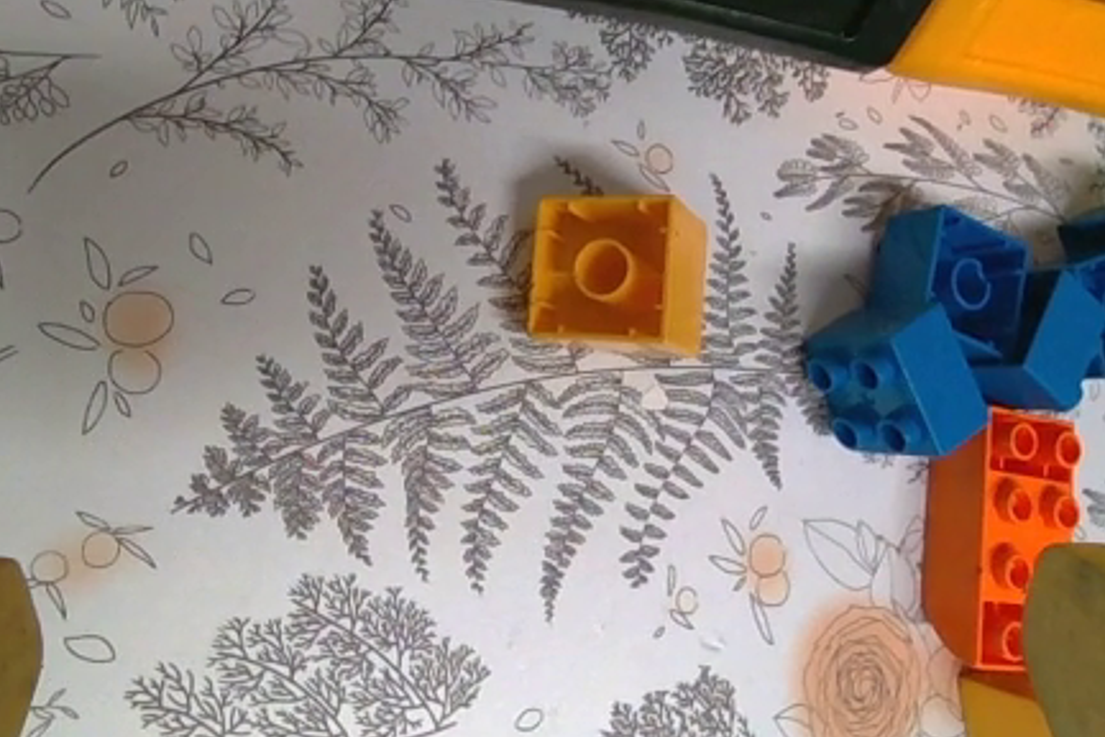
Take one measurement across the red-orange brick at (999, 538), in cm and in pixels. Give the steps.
True size ≈ 6.4 cm
Opposite edges: (991, 674), (1008, 414)
Size in the image = √((1008 - 991)² + (674 - 414)²) = 261 px
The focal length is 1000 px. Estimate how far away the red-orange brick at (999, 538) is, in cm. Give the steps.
Depth = focal length · true size / size in the image = 1000 · 6.4 / 261 = 24.5 cm
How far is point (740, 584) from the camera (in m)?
0.237
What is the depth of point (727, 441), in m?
0.242
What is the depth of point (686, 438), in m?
0.238
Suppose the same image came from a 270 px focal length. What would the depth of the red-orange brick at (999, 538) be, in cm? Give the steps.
Depth = focal length · true size / size in the image = 270 · 6.4 / 261 = 6.6 cm
